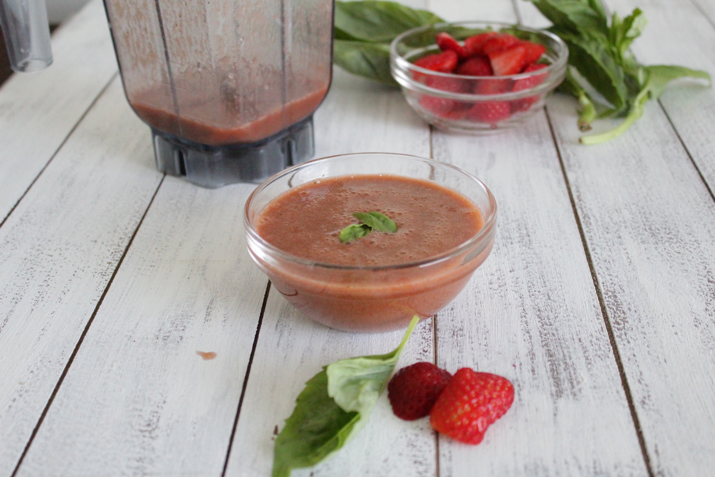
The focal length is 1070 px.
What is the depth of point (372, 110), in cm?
77.6
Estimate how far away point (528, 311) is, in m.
0.549
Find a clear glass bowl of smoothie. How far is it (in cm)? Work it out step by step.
Position in the image: (375, 256)
Edges: (248, 241), (492, 232)
Size in the image = √((492 − 248)² + (241 − 232)²) = 244 px
Real size ≈ 11.9 cm
Distance from the camera = focal length × real size ÷ size in the image = 1070 × 11.9 ÷ 244 = 52.2 cm
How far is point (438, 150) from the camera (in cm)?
71.4
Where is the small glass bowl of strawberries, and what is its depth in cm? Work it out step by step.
Position in the image: (477, 73)
Edges: (392, 74), (565, 71)
Size in the image = √((565 − 392)² + (74 − 71)²) = 173 px
Real size ≈ 11.7 cm
Distance from the camera = focal length × real size ÷ size in the image = 1070 × 11.7 ÷ 173 = 72.4 cm
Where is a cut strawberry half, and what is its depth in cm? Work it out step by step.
Position in the image: (443, 107)
Edges: (420, 100), (466, 113)
Size in the image = √((466 − 420)² + (113 − 100)²) = 48 px
Real size ≈ 3.2 cm
Distance from the camera = focal length × real size ÷ size in the image = 1070 × 3.2 ÷ 48 = 71.3 cm
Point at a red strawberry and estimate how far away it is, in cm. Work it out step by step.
Position in the image: (471, 405)
Edges: (436, 429), (508, 379)
Size in the image = √((508 − 436)² + (429 − 379)²) = 88 px
Real size ≈ 3.8 cm
Distance from the camera = focal length × real size ÷ size in the image = 1070 × 3.8 ÷ 88 = 46.2 cm
